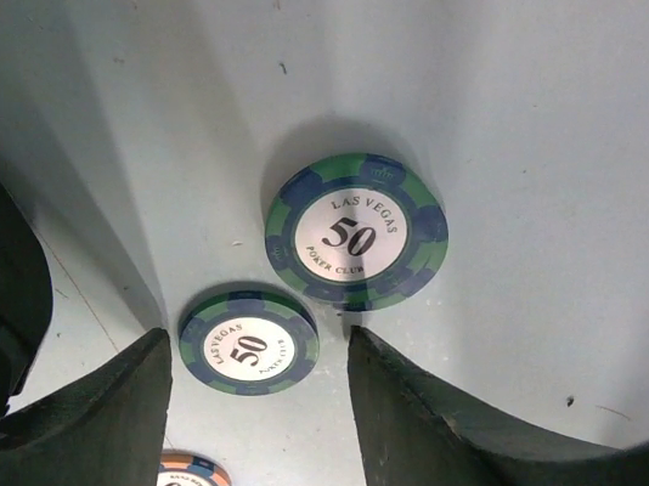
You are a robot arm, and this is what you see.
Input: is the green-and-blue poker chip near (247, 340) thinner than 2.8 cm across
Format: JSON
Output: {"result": false}
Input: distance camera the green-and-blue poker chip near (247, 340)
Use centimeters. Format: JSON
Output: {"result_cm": 14.9}
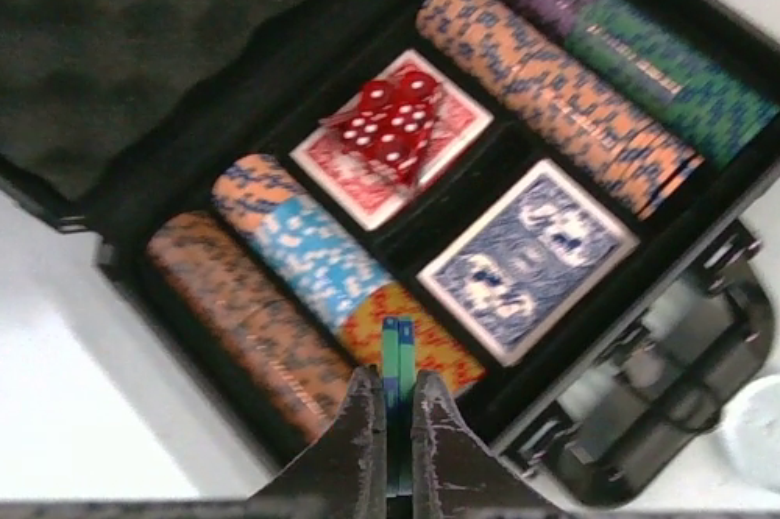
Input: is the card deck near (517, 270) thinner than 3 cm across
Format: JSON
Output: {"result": false}
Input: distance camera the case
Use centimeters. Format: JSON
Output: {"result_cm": 35.3}
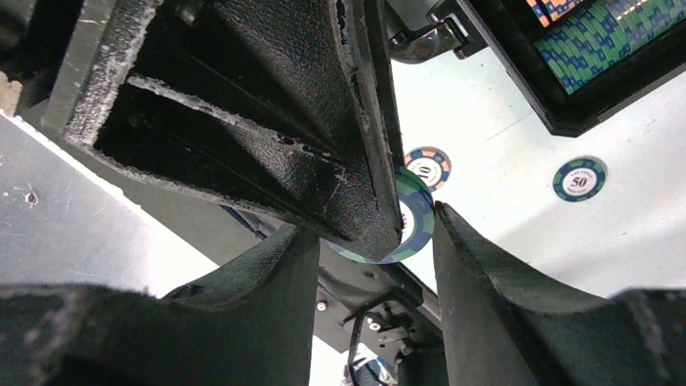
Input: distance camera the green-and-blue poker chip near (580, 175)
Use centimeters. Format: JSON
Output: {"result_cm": 33.4}
